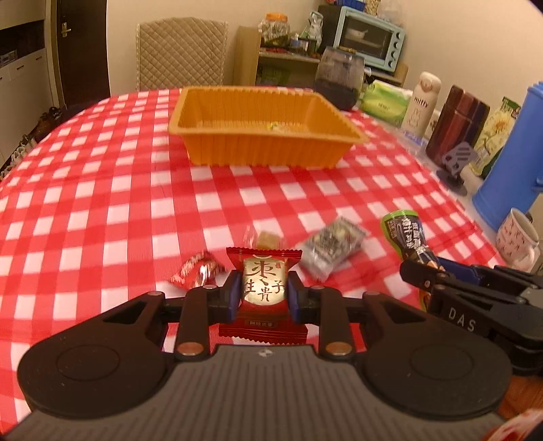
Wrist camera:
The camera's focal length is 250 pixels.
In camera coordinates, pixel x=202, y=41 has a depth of 0.95 m.
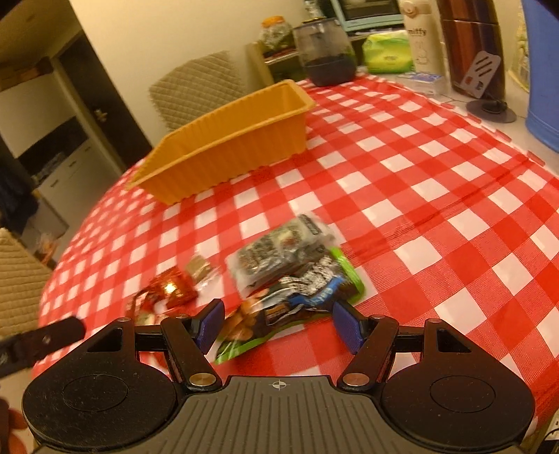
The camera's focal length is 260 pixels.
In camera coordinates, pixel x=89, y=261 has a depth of 0.36 m.
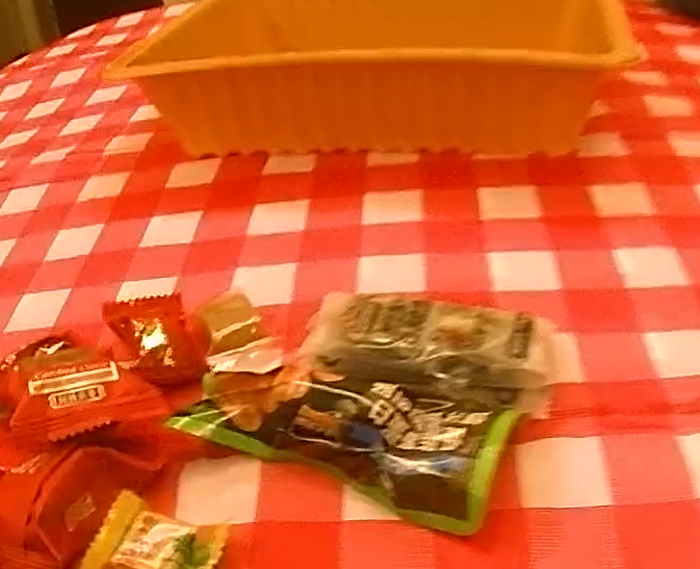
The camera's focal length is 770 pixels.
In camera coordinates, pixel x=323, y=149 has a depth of 0.42 m.
